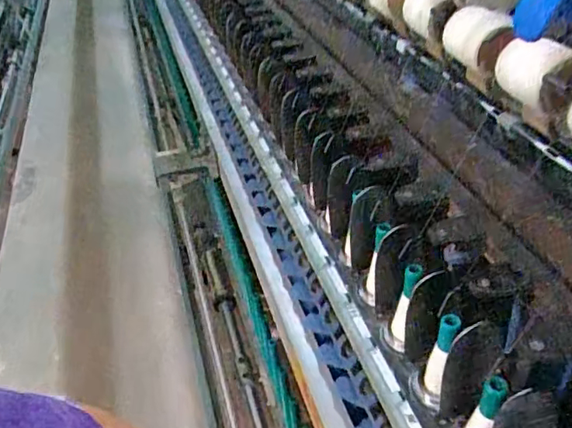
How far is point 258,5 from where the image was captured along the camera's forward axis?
1.160 meters

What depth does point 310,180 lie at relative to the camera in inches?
32.72

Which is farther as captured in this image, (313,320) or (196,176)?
(196,176)

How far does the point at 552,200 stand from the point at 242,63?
83.4 cm

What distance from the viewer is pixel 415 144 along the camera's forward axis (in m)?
0.616

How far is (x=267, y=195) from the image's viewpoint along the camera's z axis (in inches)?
46.74

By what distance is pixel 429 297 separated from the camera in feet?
1.778

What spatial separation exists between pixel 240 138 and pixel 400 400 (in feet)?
3.104

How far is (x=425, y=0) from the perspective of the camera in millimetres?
474

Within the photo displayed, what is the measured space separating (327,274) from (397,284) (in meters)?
0.127

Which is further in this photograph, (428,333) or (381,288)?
(381,288)

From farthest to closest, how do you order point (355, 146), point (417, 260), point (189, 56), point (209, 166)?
point (189, 56)
point (209, 166)
point (355, 146)
point (417, 260)

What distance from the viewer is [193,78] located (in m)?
2.219

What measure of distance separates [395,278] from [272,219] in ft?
2.042

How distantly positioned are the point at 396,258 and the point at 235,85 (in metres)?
0.730

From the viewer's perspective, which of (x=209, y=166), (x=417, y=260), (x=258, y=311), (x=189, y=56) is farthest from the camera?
(x=189, y=56)

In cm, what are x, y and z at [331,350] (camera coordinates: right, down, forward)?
(7.0, 21.1, 86.4)

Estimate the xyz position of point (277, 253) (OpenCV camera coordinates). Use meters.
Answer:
(-0.017, 0.078, 1.104)

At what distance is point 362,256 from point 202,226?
46.42 inches

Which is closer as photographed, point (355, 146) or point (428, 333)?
point (428, 333)

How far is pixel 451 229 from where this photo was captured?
1.737 ft

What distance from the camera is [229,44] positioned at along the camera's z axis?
1291 millimetres

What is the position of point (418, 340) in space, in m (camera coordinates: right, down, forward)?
(0.134, 0.128, 0.562)
